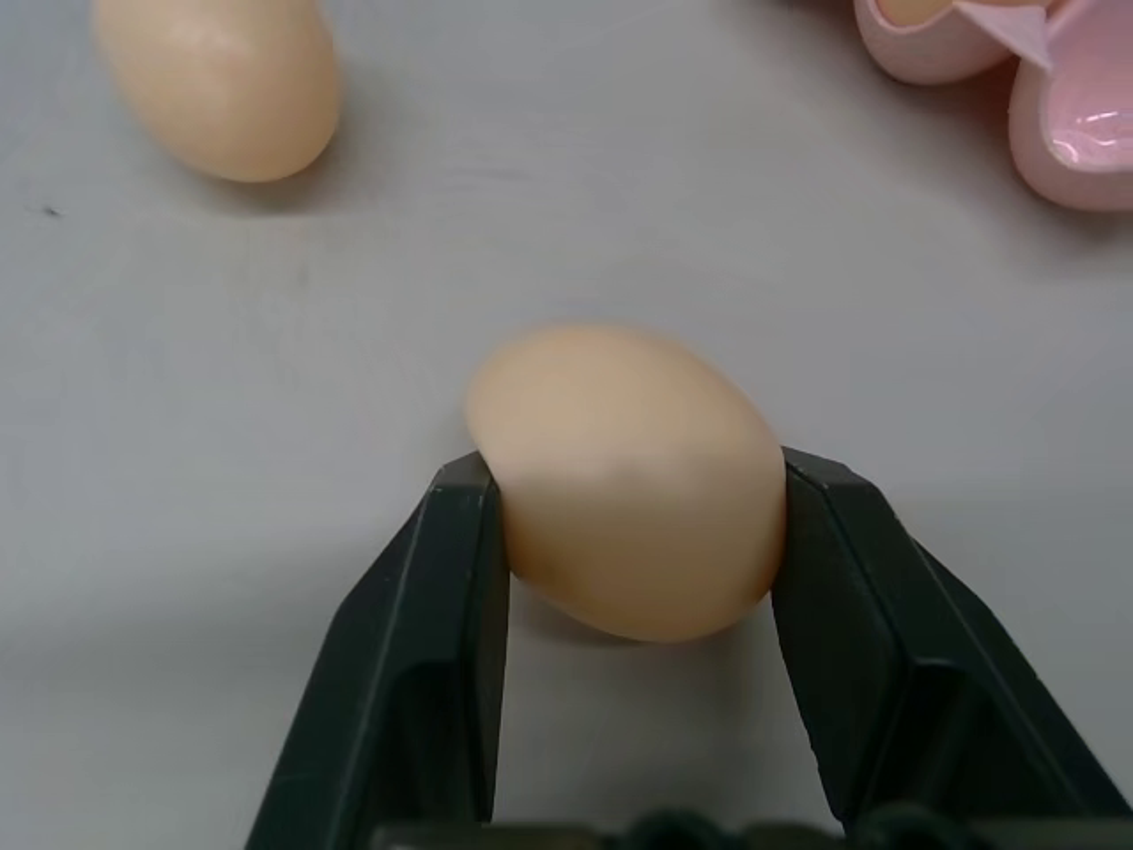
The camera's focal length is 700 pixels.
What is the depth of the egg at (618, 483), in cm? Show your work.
Real size ~ 3.5 cm
Edges: (506, 519), (774, 435)
Apparent size = sqrt((774 - 506)**2 + (519 - 435)**2) = 281 px
Distance = focal length * real size / apparent size = 700 * 3.5 / 281 = 8.7 cm
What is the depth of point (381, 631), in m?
0.063
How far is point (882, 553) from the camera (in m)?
0.071
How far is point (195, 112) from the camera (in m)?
0.113
